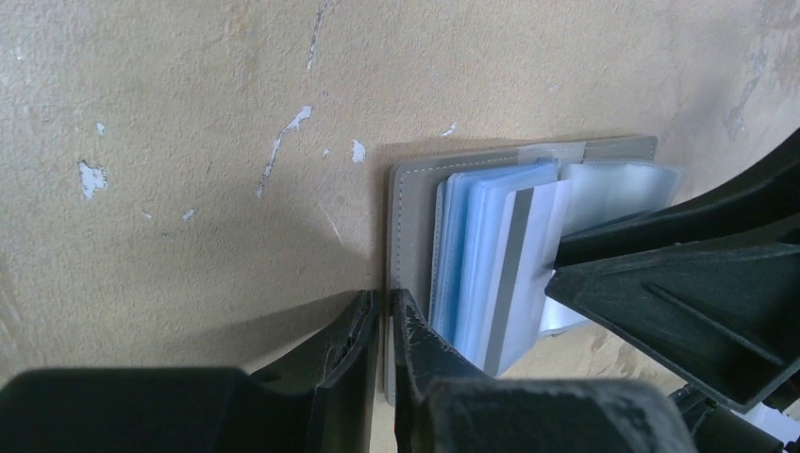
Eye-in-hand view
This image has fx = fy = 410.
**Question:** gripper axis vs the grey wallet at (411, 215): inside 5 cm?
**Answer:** yes

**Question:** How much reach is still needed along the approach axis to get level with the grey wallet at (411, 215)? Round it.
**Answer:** 2 cm

